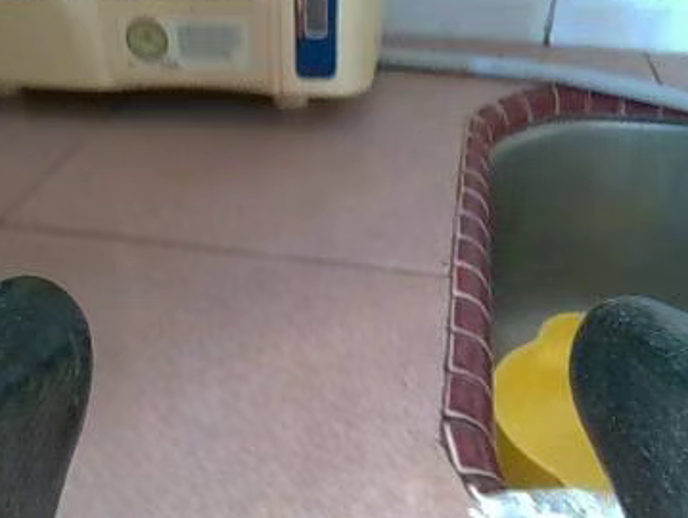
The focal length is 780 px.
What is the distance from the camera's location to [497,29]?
0.50 metres

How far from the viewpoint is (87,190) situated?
0.33 m

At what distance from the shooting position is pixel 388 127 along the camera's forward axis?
1.282ft

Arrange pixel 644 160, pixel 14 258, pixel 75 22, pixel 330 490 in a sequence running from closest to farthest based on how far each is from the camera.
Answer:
pixel 330 490
pixel 14 258
pixel 75 22
pixel 644 160

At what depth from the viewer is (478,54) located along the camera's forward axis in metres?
0.48

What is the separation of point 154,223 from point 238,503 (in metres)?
0.15

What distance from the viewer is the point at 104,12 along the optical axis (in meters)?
0.35

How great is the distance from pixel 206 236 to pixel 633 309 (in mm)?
225

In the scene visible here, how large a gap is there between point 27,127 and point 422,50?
241 millimetres

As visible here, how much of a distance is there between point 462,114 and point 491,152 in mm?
30

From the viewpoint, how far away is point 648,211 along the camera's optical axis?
450mm

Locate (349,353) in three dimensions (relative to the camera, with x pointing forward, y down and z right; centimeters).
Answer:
(24.7, 3.1, 0.1)

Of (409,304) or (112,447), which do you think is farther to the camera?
(409,304)

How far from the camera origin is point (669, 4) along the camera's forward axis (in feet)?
1.58

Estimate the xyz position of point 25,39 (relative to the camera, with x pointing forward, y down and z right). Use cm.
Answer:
(35.8, -10.4, -15.1)

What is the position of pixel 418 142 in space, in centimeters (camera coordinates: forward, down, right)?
(37.8, -5.6, 3.5)

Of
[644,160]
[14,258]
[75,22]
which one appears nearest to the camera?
[14,258]

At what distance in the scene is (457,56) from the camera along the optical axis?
1.475 feet

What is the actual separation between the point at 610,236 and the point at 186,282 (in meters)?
0.28

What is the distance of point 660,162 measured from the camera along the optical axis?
1.429 feet

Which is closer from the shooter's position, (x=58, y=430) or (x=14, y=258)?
(x=58, y=430)

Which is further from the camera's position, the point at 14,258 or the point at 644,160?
the point at 644,160
